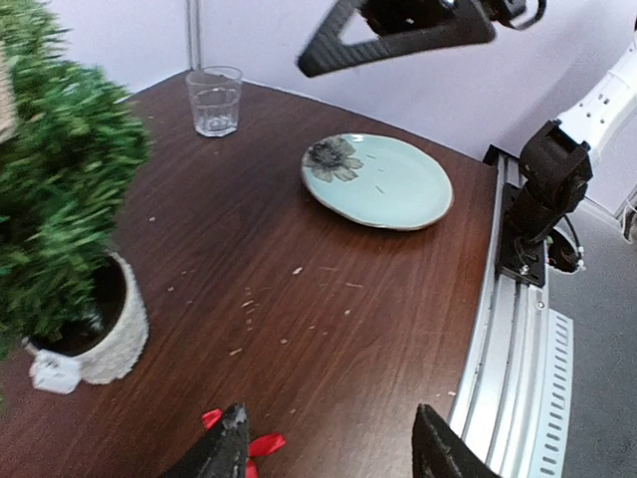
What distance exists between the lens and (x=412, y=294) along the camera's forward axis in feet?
1.063

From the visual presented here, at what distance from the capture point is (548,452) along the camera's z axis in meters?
0.218

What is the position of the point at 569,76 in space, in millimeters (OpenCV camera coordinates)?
(392, -278, 393)

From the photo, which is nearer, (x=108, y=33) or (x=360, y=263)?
(x=360, y=263)

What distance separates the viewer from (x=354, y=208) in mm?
381

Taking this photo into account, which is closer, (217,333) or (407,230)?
(217,333)

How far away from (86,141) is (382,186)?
1.153 feet

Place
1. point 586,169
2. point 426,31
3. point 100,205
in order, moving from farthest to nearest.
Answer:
point 586,169
point 100,205
point 426,31

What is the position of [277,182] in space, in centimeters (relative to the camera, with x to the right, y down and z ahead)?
(-6.2, -8.3, 41.3)

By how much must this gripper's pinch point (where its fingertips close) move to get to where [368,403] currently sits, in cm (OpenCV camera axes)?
(3.3, 7.0, 15.4)

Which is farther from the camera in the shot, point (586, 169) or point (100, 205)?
point (586, 169)

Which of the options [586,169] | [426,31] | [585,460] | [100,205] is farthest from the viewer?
[586,169]

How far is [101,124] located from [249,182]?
28.7 centimetres

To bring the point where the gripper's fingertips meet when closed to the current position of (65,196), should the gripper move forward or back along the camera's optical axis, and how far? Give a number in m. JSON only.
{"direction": "forward", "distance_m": 0.025}

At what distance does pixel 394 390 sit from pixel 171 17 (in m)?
0.815

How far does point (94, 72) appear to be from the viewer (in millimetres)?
117

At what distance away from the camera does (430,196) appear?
41.2 centimetres

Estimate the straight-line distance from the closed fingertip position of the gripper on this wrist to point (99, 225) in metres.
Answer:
0.140

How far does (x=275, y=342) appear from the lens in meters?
0.273

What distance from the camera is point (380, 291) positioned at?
1.054ft

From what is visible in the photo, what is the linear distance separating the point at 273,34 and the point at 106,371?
66.2 cm

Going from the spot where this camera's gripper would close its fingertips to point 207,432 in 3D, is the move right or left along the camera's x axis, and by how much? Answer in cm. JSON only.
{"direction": "left", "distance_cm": 3.2}

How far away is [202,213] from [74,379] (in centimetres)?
25.0

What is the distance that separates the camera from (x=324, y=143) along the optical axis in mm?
451

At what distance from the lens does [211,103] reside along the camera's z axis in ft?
1.417

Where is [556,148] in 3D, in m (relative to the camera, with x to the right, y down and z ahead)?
(0.256, -0.111, 0.302)

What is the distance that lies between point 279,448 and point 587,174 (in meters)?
0.409
